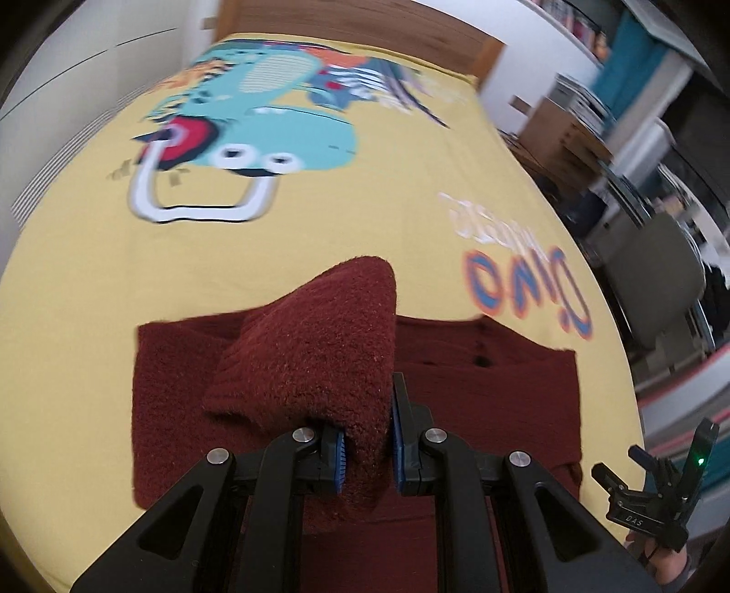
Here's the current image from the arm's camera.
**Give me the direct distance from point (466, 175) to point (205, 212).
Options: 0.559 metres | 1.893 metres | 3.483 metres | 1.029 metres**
0.559 metres

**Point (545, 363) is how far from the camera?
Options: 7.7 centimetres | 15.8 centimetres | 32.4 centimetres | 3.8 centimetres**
32.4 centimetres

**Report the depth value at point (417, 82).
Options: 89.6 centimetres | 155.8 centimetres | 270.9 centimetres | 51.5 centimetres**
89.6 centimetres

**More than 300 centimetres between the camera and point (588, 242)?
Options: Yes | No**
No

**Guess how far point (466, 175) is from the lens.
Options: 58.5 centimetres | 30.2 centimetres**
58.5 centimetres

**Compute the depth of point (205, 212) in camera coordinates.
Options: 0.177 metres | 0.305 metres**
0.305 metres

